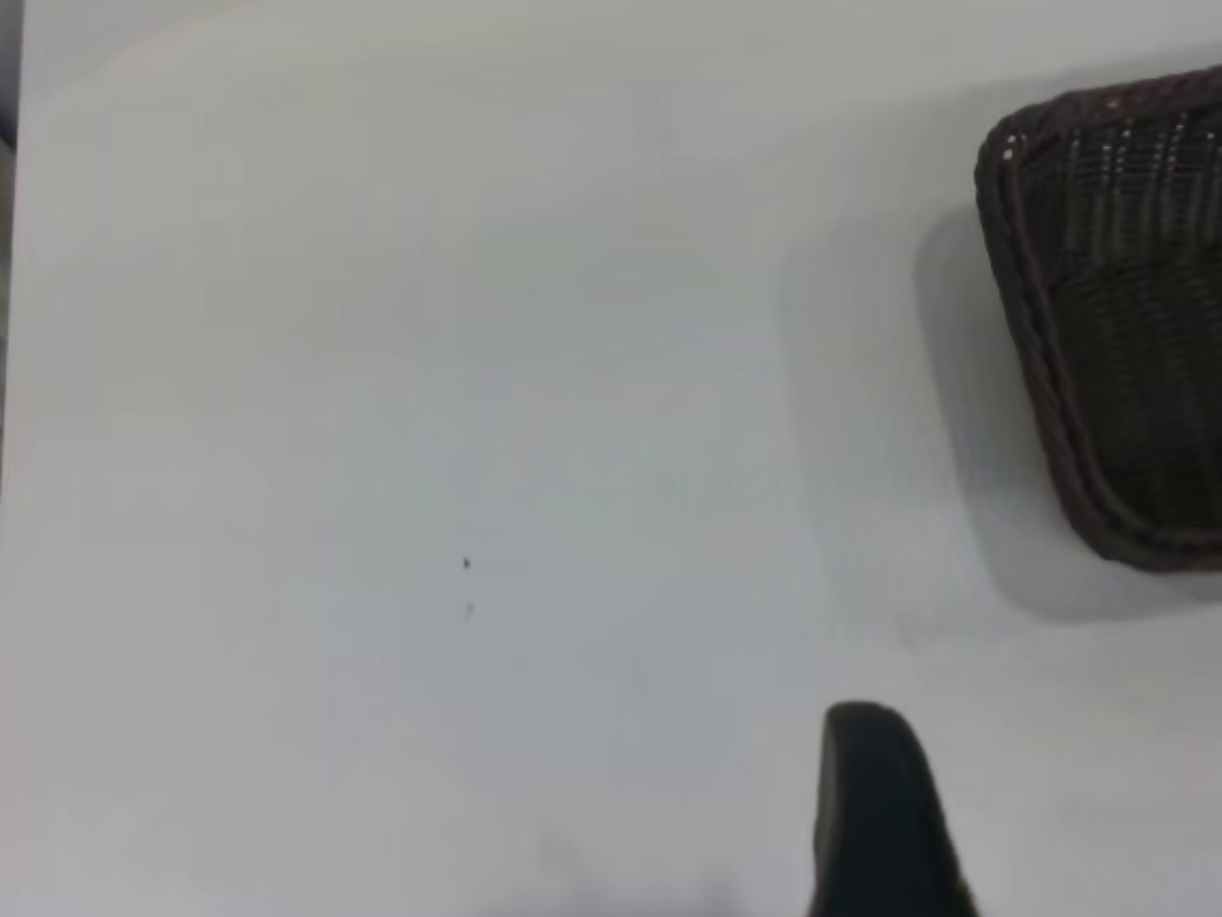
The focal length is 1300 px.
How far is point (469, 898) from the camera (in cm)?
53.7
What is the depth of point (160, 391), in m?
0.61
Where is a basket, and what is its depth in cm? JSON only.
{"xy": [1165, 315], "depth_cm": 57.1}
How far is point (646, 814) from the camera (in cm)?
54.2
